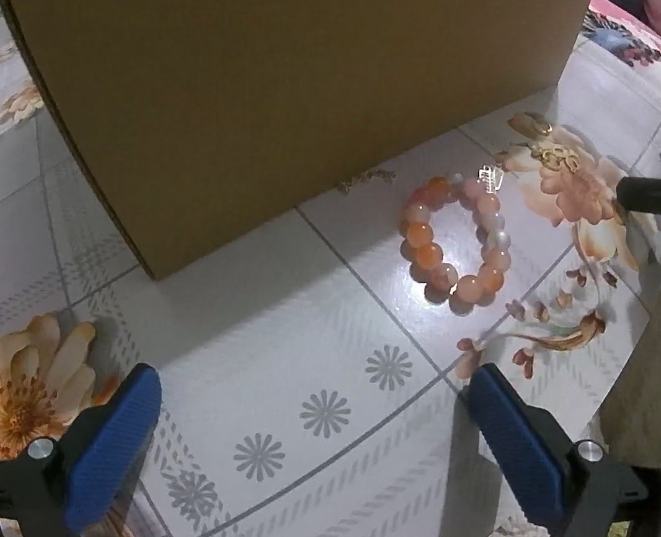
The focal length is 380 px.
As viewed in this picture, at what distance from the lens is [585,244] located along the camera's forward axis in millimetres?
148

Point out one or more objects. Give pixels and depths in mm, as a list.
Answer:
- glossy table (248, 345): 120 mm

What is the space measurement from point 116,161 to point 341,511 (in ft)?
0.373

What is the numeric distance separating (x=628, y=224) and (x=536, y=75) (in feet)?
0.350

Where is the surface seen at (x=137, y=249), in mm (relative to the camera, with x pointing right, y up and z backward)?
(-62, 6, -112)

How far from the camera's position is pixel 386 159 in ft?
0.541

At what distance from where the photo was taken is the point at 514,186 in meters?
0.163

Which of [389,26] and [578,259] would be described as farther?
[578,259]

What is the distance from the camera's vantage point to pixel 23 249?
13.6 centimetres

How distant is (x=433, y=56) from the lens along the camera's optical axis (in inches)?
4.94

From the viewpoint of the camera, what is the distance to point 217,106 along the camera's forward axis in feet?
0.298

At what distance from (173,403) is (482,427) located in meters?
0.095

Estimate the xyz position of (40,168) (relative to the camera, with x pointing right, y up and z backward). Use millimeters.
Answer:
(-163, 57, -165)

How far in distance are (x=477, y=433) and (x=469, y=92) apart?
0.487 feet

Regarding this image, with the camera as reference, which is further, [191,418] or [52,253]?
[52,253]

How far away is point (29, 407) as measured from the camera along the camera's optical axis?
0.099 metres

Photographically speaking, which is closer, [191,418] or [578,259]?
[191,418]

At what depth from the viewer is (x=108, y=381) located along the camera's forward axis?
11.0 cm
